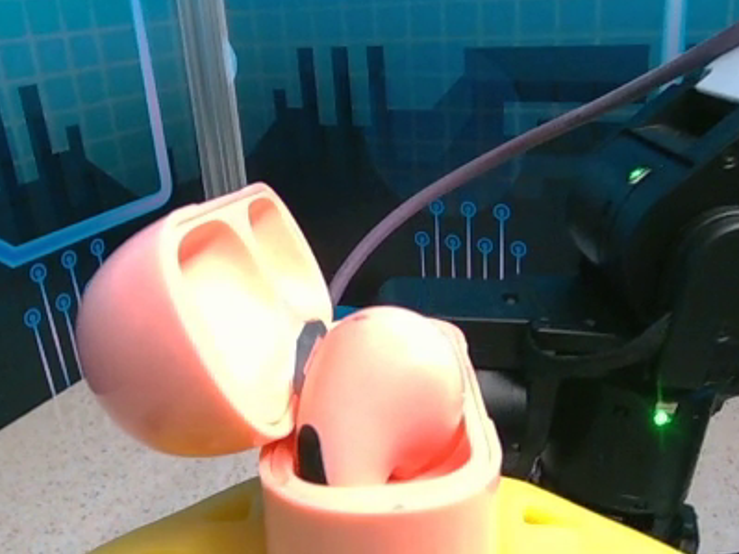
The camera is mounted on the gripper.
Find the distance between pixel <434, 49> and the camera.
Around 28.1 in
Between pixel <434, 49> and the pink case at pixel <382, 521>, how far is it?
Around 27.9 in
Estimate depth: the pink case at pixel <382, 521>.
Around 2.1 in
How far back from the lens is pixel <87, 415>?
Around 26.6 in
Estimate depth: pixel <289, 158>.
Around 33.2 in
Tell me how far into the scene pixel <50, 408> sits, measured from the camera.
Around 27.4 in
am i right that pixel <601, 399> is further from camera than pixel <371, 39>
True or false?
False
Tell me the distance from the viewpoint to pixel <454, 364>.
Around 2.6 in
